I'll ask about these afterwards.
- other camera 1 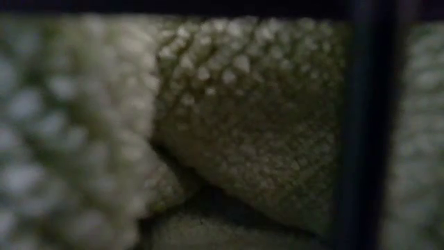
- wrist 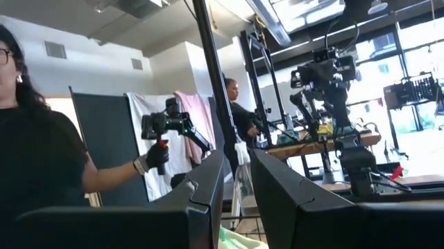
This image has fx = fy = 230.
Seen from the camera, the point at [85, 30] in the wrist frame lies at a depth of 3.30 m.
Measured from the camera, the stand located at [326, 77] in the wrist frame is 0.59 m away.
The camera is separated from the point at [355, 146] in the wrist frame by 0.65 m.
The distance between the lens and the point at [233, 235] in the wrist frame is 0.35 m.
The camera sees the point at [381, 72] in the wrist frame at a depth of 3.69 m.
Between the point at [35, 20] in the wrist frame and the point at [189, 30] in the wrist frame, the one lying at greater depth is the point at [189, 30] in the wrist frame.
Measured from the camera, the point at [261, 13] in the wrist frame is 3.07 m away.
